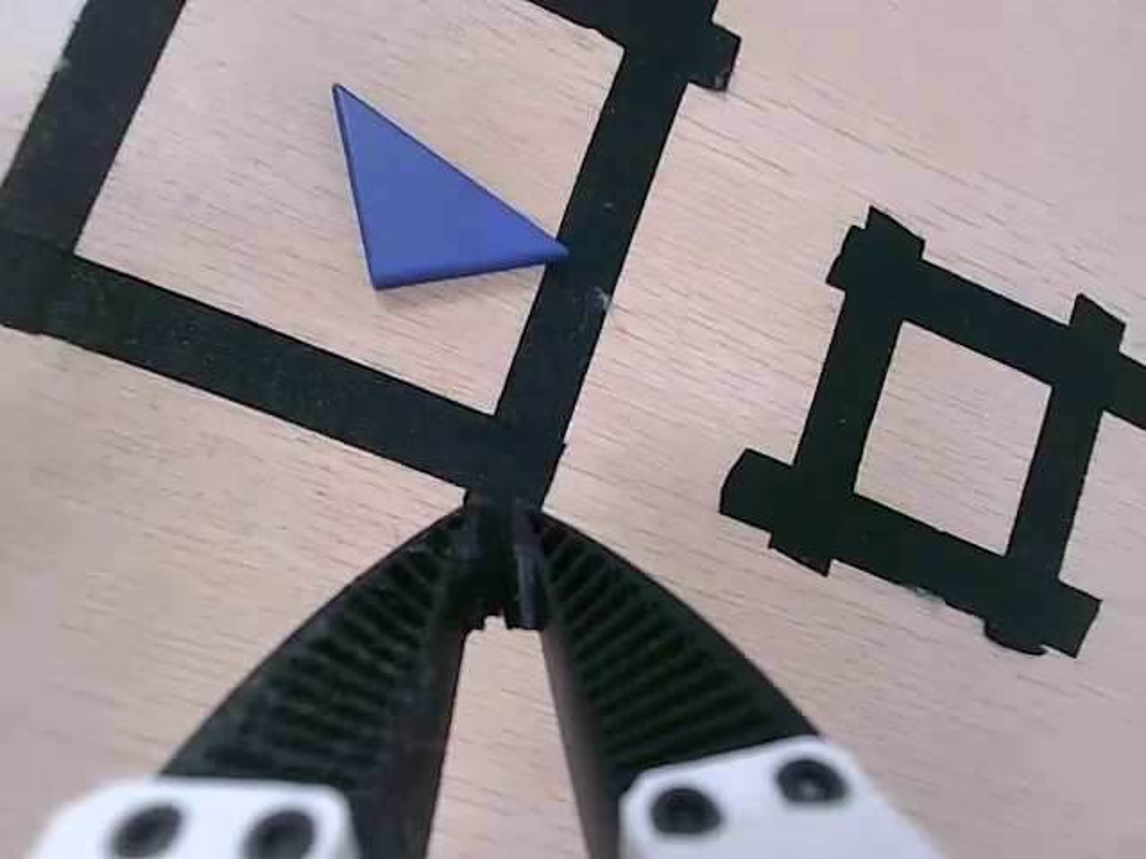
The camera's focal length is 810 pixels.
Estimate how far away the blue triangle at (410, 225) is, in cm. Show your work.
True size ≈ 3.4 cm
Opposite edges: (370, 281), (453, 166)
Size in pixels = √((453 − 370)² + (281 − 166)²) = 142 px
Depth = focal length × true size / size in pixels = 810 × 3.4 / 142 = 19.4 cm
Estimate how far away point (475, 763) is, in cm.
19.0
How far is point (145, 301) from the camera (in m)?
0.18
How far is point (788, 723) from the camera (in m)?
0.09
